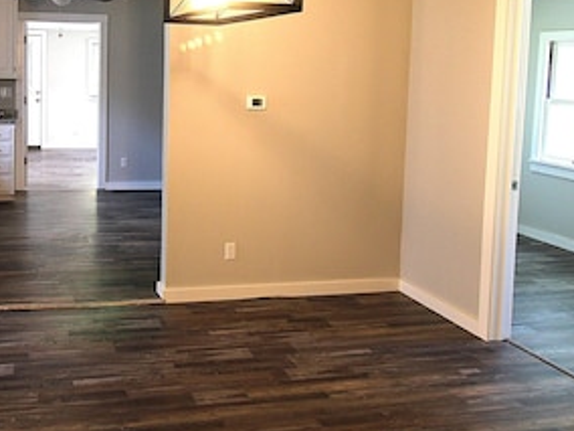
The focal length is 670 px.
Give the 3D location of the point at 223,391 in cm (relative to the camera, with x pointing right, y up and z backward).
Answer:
(-32, -84, -331)

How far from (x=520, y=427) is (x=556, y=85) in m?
4.19

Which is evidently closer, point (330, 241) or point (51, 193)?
point (330, 241)

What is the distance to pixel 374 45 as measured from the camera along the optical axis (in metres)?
4.65

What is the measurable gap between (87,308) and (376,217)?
2086 mm

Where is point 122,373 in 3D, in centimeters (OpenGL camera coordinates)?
(-84, -80, -338)

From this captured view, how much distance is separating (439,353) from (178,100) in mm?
2120

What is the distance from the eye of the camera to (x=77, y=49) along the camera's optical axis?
12.0 m

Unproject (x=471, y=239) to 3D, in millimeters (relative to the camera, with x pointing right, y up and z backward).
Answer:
(1069, -126, -4348)

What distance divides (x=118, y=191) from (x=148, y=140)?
770 mm

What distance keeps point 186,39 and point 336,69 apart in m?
1.06

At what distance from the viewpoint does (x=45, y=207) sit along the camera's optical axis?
7077 mm

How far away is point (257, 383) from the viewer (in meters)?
3.43

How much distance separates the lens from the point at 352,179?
4.78m

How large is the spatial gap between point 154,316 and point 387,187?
1861 millimetres

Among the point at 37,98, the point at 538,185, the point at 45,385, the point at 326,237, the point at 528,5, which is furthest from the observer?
the point at 37,98

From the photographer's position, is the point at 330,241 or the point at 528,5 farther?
the point at 330,241

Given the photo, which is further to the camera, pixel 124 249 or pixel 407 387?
pixel 124 249

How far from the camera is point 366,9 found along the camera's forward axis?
4.58 meters

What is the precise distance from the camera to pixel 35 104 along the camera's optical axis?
38.6ft

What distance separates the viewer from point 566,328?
4600 millimetres

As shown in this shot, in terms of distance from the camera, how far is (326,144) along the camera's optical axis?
466 cm

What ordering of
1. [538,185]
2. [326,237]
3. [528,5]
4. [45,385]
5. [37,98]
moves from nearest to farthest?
[45,385], [528,5], [326,237], [538,185], [37,98]
